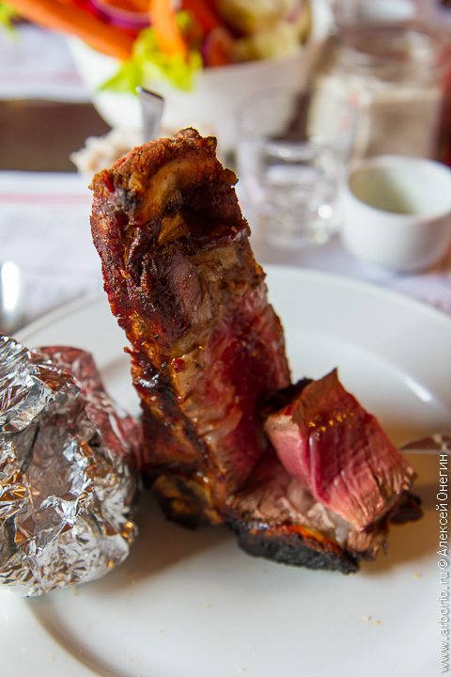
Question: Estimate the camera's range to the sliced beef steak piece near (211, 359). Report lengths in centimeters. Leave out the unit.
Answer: 45.4

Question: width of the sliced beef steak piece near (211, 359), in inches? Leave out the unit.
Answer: 2.3

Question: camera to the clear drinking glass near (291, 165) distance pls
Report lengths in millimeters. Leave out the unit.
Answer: 654

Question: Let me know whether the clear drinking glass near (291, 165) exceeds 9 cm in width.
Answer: No.

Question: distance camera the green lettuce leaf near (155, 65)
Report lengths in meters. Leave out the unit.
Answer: 0.634

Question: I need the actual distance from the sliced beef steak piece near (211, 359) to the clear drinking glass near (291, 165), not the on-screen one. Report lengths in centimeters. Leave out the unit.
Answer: 23.0

